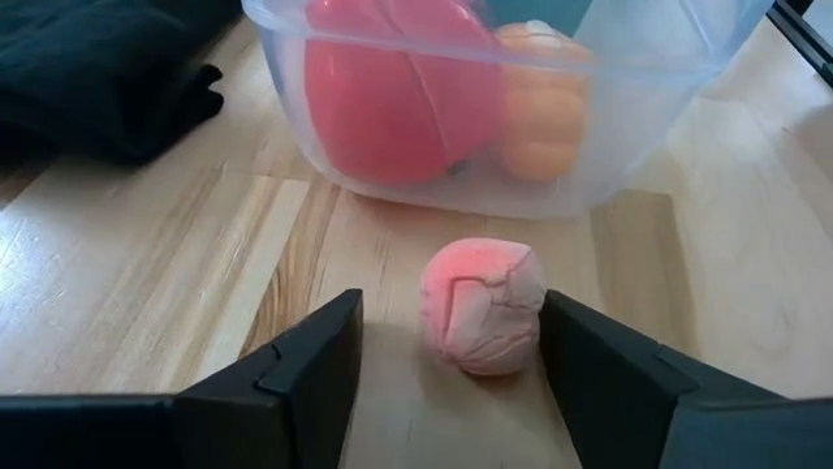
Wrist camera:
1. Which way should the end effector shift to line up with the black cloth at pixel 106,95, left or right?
To grasp the black cloth at pixel 106,95, the jaws have to slide left.
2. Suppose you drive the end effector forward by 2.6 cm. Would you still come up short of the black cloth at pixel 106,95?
yep
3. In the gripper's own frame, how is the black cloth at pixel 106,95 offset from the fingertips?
The TCP reaches the black cloth at pixel 106,95 after a tool-frame translation of 10.6 cm to the left, 5.3 cm up and 3.7 cm forward.
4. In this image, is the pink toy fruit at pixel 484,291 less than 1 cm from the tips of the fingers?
nope
